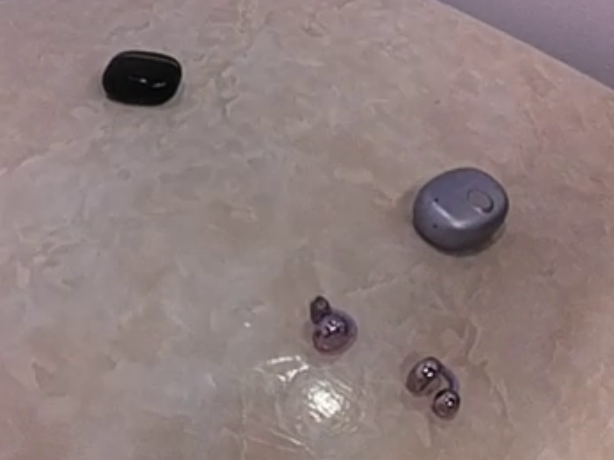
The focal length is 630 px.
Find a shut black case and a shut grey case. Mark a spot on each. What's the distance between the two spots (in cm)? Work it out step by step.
Shut black case: at (141, 77), depth: about 40.6 cm
Shut grey case: at (460, 210), depth: about 35.2 cm
Gap in the image plane: about 22.0 cm
Depth gap = 40.6 - 35.2 = 5.4 cm
Distance = sqrt(gap in the image plane^2 + depth gap^2) = sqrt(22.0^2 + 5.4^2) = 22.7 cm
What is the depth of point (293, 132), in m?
0.420
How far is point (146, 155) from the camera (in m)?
0.380
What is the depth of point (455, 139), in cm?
44.6
